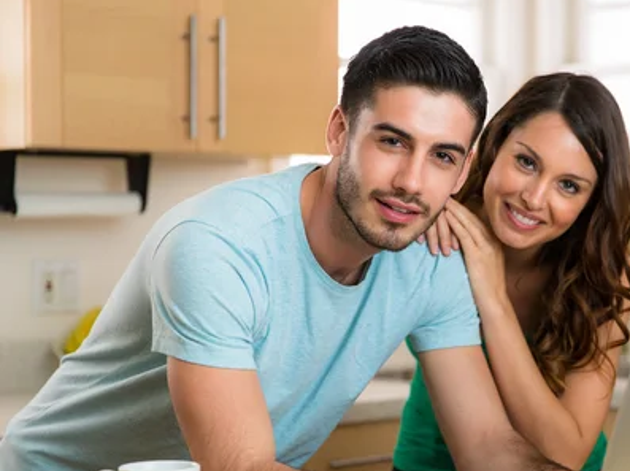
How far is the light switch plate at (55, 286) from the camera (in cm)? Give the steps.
Endpoints: (55, 260), (55, 312)
Real size: about 13.0 cm
Apparent size = 312 - 260 = 52 px
Focal length: about 1450 px
Distance from the camera = focal length * real size / apparent size = 1450 * 13.0 / 52 = 362.5 cm
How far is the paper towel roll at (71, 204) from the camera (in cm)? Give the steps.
Endpoints: (16, 205), (142, 204)
Real size: about 29.9 cm
Apparent size = sqrt((142 - 16)^2 + (205 - 204)^2) = 126 px
Distance from the camera = focal length * real size / apparent size = 1450 * 29.9 / 126 = 344.1 cm
